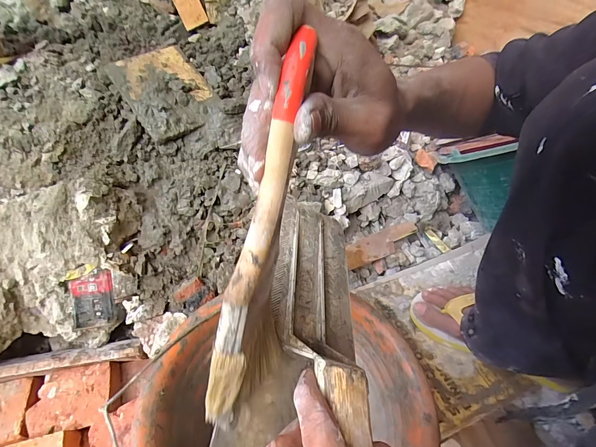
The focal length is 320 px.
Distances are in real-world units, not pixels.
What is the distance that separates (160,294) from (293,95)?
18.16 inches

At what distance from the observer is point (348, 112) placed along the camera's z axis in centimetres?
16.7

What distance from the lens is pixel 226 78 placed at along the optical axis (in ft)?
2.016

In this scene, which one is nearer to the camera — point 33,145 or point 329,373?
point 329,373

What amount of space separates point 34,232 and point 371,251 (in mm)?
528

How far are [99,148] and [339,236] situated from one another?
0.468 metres

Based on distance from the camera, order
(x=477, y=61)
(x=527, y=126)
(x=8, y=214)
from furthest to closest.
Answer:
1. (x=8, y=214)
2. (x=477, y=61)
3. (x=527, y=126)

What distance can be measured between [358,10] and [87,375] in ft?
2.462

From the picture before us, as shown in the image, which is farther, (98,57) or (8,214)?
(98,57)

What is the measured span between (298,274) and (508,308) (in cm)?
23.1

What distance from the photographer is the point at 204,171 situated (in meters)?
0.552

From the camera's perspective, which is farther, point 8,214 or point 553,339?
point 8,214

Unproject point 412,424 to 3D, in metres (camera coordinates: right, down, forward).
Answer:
(0.097, 0.170, 0.269)

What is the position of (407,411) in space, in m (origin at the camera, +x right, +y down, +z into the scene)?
(0.096, 0.165, 0.279)

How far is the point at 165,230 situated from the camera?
20.28 inches

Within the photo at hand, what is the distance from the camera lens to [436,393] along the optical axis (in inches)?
16.79

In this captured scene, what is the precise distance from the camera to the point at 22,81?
541mm

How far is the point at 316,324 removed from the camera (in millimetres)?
254

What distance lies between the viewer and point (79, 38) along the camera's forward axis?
1.999ft

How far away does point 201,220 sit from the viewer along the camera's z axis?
537 mm

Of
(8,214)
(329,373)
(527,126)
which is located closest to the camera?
(329,373)

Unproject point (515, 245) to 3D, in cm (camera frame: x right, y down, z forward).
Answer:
(18.5, 1.9, 27.0)

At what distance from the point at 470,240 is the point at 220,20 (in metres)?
0.670
